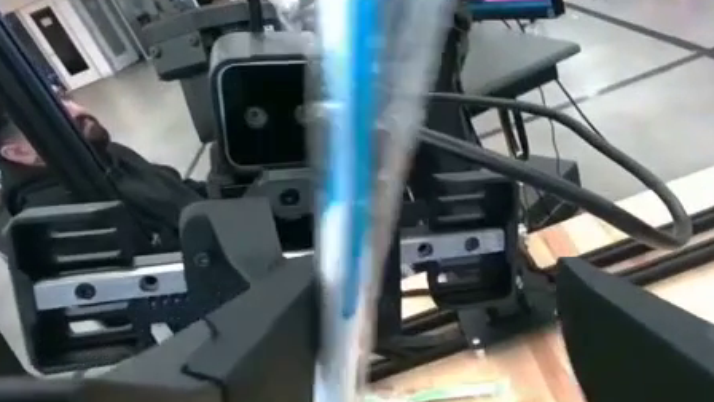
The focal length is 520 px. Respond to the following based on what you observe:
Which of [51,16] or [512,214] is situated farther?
[51,16]

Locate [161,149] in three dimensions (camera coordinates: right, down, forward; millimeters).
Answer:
(-1517, -406, 4131)

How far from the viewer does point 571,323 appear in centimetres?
9.5

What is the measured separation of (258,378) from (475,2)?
3.234 ft

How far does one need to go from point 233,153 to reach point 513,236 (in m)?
0.12

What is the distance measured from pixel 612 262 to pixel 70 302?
0.67 metres

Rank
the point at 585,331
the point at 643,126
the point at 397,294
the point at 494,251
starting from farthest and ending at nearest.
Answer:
the point at 643,126 > the point at 494,251 > the point at 397,294 > the point at 585,331

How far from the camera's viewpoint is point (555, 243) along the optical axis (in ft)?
2.49

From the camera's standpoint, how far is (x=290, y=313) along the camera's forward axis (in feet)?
0.27

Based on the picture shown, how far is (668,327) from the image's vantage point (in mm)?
71

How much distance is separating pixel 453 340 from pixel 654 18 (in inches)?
154.50

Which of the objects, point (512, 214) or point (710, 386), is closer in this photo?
point (710, 386)

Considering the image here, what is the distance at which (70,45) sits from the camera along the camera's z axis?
4.69 m

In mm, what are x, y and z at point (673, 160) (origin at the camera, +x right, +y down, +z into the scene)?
(1414, -181, 2208)

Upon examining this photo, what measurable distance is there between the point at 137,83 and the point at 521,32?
15.415 ft

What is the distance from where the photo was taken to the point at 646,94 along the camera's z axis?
9.108ft

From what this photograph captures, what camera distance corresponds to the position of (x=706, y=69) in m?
2.76

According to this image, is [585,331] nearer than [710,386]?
No

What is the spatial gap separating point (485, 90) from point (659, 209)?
0.41 metres

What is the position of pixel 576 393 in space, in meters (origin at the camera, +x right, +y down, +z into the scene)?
(0.241, 0.211, 0.556)

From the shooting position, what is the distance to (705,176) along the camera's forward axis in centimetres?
75.2

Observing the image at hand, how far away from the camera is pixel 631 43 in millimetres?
3417

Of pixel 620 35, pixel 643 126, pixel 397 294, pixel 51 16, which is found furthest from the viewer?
pixel 51 16
